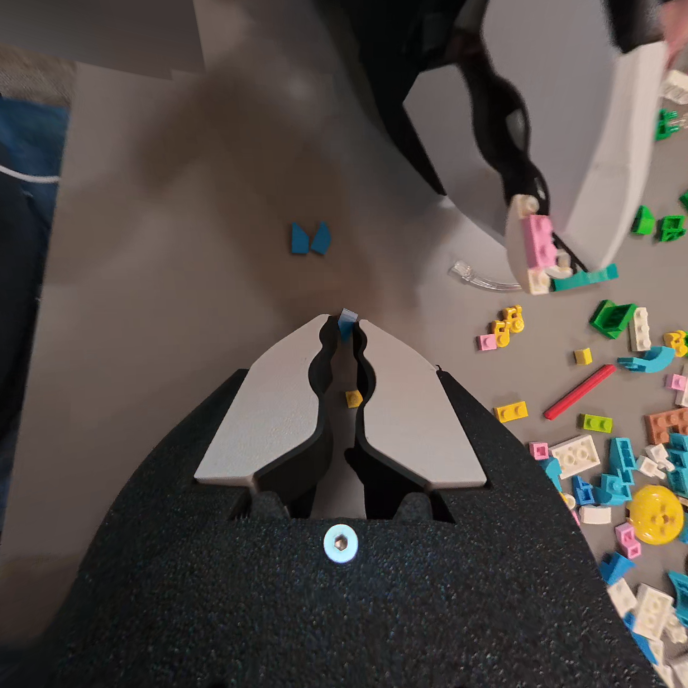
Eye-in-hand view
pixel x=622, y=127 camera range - 7.1 centimeters
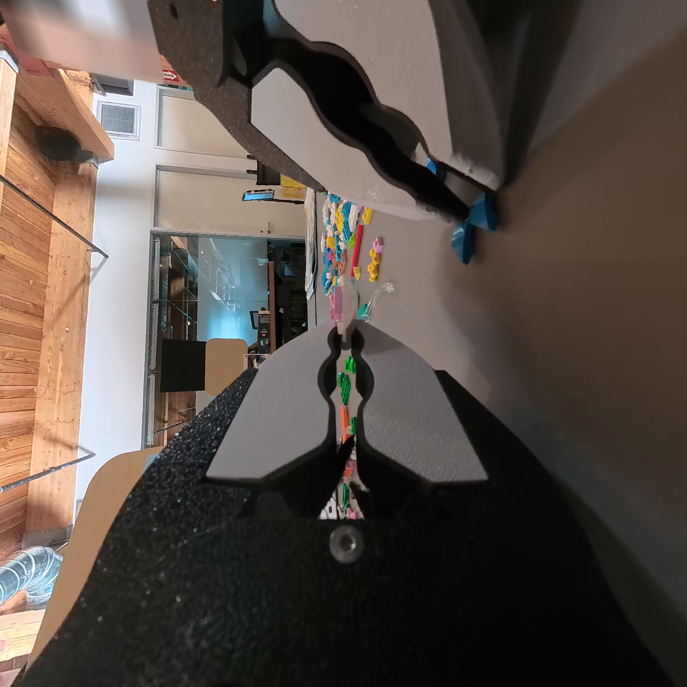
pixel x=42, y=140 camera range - 321.4 centimeters
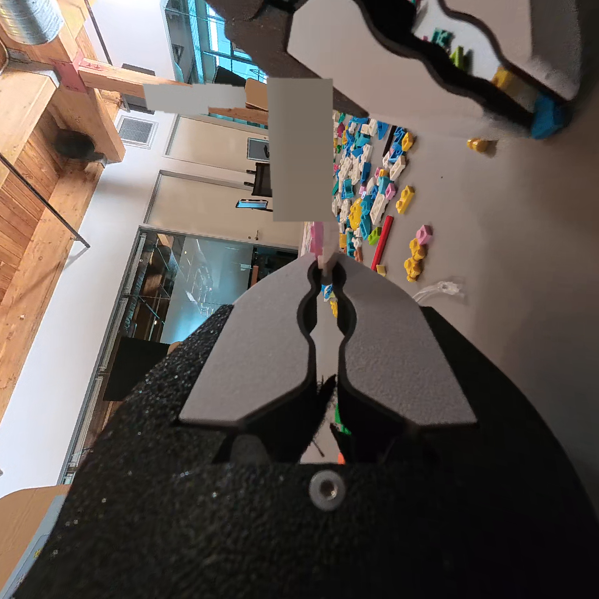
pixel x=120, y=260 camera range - 402.7 centimeters
